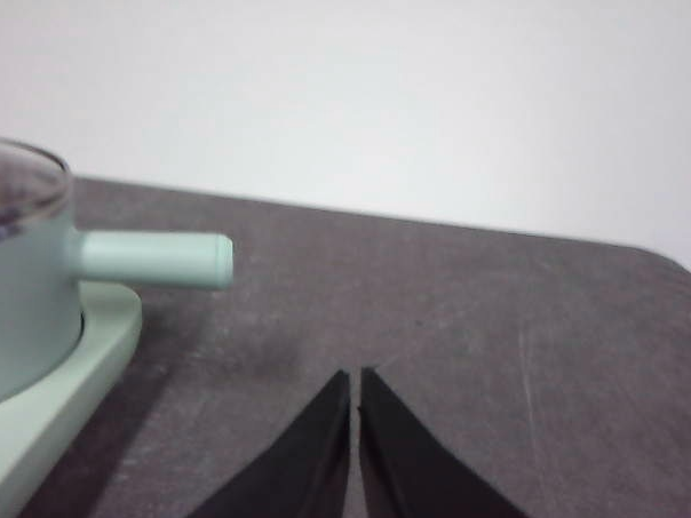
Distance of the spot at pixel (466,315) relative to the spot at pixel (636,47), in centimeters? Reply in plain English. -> In the real scene, the spot at pixel (636,47) and the spot at pixel (466,315) are separated by 42.1 cm, point to point.
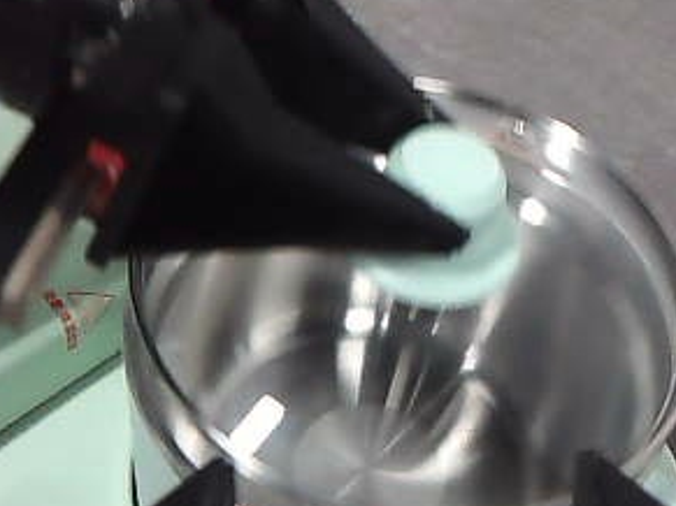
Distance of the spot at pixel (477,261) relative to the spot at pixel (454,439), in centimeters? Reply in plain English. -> In the real scene, the spot at pixel (454,439) and the spot at pixel (477,261) are separated by 9.7 cm, point to point.
